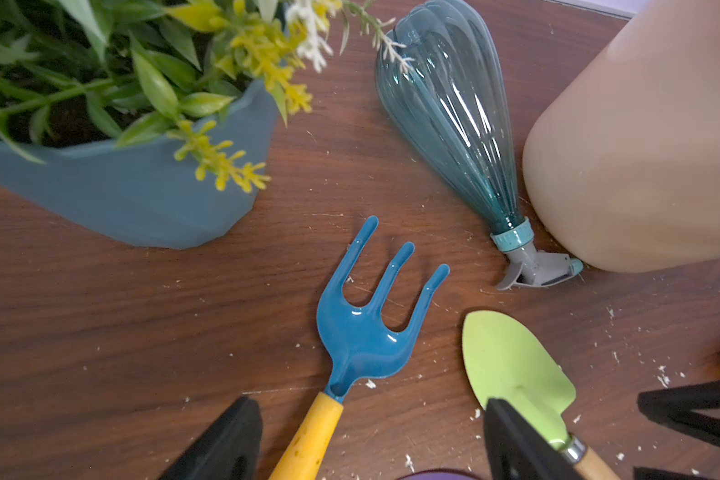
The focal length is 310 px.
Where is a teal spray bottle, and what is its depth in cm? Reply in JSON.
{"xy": [456, 122], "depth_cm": 22.9}
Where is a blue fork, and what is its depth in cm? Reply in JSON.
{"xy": [363, 336], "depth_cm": 20.5}
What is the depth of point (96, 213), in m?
0.12
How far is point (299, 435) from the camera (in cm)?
17.2
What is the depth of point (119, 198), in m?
0.11
